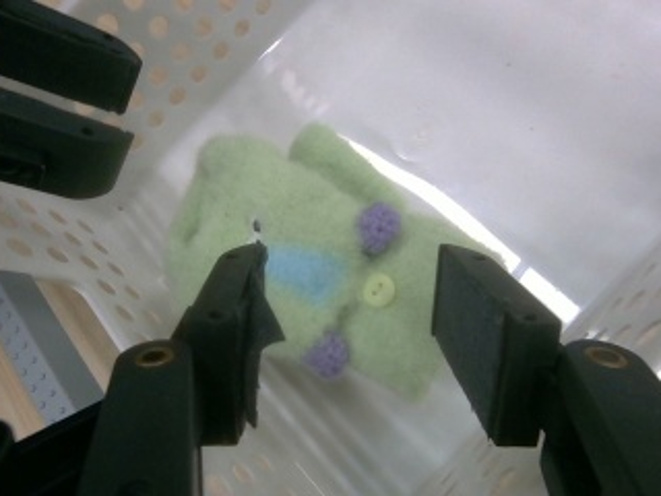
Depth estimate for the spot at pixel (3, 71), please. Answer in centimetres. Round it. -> Roughly 13 cm.
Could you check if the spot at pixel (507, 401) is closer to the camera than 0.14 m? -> yes
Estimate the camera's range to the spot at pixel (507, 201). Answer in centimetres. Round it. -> Maybe 18 cm.
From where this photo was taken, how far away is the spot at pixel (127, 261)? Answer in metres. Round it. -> It's about 0.21 m away.
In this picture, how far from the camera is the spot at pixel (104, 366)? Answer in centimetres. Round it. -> 21 cm or so.
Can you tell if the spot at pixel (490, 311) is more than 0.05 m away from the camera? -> yes
